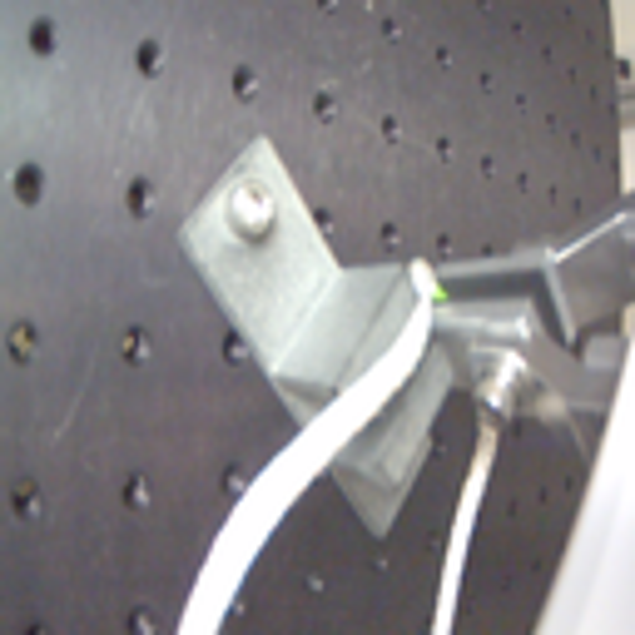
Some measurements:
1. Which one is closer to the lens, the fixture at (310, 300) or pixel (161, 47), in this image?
pixel (161, 47)
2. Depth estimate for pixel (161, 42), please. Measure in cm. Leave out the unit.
11
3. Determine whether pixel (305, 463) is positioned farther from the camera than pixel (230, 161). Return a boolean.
false
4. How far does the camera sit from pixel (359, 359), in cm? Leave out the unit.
11
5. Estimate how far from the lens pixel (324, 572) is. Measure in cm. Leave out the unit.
14
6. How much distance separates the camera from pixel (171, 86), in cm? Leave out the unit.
11
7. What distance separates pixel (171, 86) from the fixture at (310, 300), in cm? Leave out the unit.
5
